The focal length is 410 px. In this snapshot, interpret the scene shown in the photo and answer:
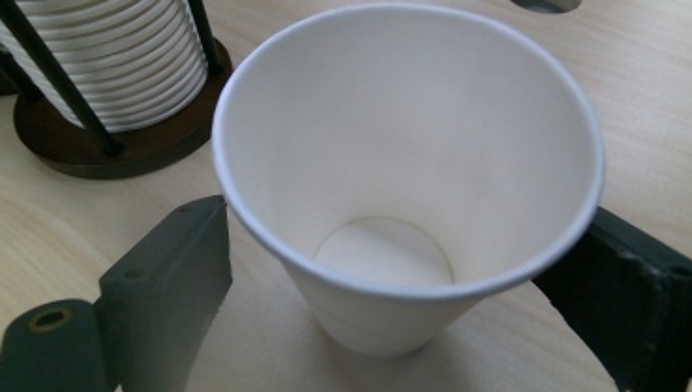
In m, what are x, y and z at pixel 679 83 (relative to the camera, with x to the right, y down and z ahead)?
(0.175, -0.059, 0.212)

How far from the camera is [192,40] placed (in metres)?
0.186

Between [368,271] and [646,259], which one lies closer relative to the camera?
[646,259]

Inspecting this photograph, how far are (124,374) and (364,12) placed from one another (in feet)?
0.300

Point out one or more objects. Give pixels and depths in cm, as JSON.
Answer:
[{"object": "cup", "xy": [407, 173], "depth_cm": 14.3}]

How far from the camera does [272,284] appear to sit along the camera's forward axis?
6.11 inches

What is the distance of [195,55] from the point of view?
0.627ft

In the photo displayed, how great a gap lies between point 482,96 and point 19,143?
218mm

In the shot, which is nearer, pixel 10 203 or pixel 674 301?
pixel 674 301

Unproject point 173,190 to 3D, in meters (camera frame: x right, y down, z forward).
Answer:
(-0.077, -0.003, 0.181)

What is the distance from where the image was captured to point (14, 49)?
0.155m

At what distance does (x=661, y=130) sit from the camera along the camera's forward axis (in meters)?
0.194

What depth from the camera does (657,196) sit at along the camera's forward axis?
174 millimetres

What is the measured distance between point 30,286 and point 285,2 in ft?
0.687

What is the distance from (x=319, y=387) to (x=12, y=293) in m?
0.124

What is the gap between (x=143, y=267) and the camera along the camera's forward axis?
6.7 cm

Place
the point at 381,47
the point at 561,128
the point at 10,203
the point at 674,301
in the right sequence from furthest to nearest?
1. the point at 10,203
2. the point at 381,47
3. the point at 561,128
4. the point at 674,301

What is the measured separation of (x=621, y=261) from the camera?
0.070m
